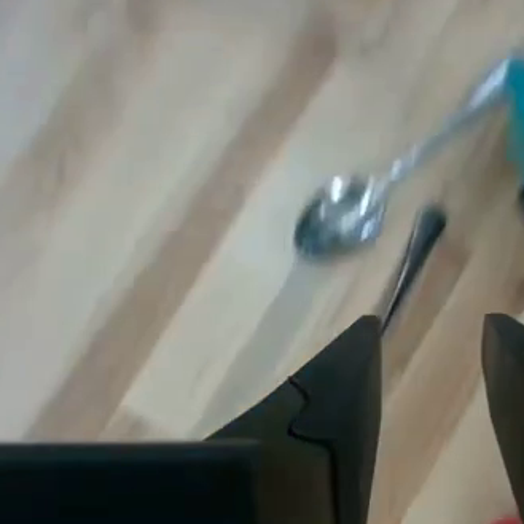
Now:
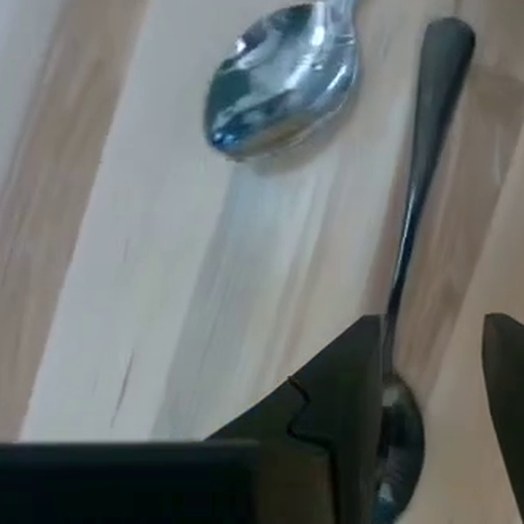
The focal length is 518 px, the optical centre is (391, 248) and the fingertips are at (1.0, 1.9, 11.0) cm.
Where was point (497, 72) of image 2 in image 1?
[455, 243]
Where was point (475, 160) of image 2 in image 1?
[433, 285]
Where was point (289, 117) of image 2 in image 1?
[339, 239]
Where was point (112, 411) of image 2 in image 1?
[185, 395]
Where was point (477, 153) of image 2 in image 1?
[435, 281]
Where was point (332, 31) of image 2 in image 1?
[374, 197]
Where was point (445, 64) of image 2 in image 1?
[428, 230]
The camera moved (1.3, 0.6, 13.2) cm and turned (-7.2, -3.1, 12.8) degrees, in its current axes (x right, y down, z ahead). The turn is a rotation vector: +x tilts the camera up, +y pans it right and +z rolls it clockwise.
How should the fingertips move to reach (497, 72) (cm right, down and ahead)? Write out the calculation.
In image 1: (455, 243)
Lens distortion: small
With the camera's turn undone = (455, 243) rotated by (7.2, 3.1, -12.8) degrees = (474, 160)
Shift in y = 160 - 72 = 88 px
Pixels from centre = 160 - 248 = -88 px
Depth = (focal length * move down - pixels from centre * move ahead) / shift = (518 * 0.6 - (-88) * 13.2) / 88 = (310.8 - (-1161.6)) / 88 = 1472.4 / 88 = 16.7 cm
Right of the camera = (x - centre x) * depth / focal length = (497 - 391) * 16.7 / 518 = 3.4 cm
Down from the camera = (y - centre y) * depth / focal length = (72 - 248) * 16.7 / 518 = -5.7 cm
From the fingertips = (right, down, depth) - fingertips = (3.4, -5.7, 16.7) - (1.0, 1.9, 11.0) = (2.4, -7.6, 5.7) cm
If I closed now, would that point be between the fingertips? no
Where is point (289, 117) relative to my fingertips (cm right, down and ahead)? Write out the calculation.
In image 1: (339, 239)
Lens distortion: small
With the camera's turn undone = (339, 239) rotated by (7.2, 3.1, -12.8) degrees = (359, 183)
Shift in x = 359 - 289 = 70 px
Pixels from centre = 359 - 391 = -32 px
Depth = (focal length * move right - pixels from centre * move ahead) / shift = (518 * 1.3 - (-32) * 13.2) / 70 = (673.4 - (-422.4)) / 70 = 1095.8 / 70 = 15.7 cm
Right of the camera = (x - centre x) * depth / focal length = (289 - 391) * 15.7 / 518 = -3.1 cm
Down from the camera = (y - centre y) * depth / focal length = (117 - 248) * 15.7 / 518 = -4.0 cm
From the fingertips = (right, down, depth) - fingertips = (-3.1, -4.0, 15.7) - (1.0, 1.9, 11.0) = (-4.1, -5.9, 4.7) cm
If I closed now, would that point be between the fingertips? no
